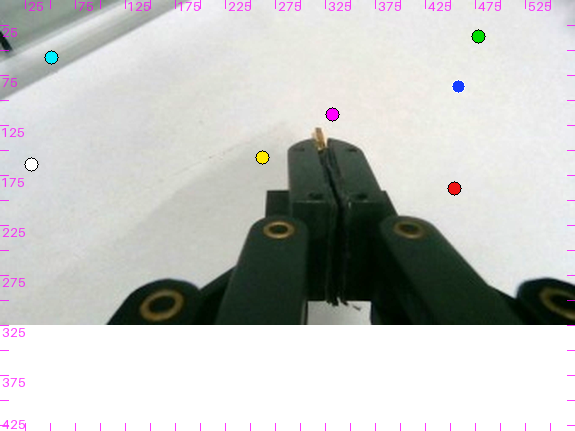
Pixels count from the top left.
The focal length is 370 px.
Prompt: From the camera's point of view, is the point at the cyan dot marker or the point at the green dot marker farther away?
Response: the point at the green dot marker

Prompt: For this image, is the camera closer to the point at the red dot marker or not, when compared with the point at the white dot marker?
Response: nope

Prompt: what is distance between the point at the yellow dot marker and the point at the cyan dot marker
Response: approximately 94 millimeters

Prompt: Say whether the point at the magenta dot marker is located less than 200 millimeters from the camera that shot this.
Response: yep

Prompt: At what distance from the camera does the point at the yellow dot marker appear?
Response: approximately 139 millimeters

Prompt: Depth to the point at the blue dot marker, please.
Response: approximately 173 millimeters

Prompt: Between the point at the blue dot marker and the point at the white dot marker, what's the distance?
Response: approximately 178 millimeters

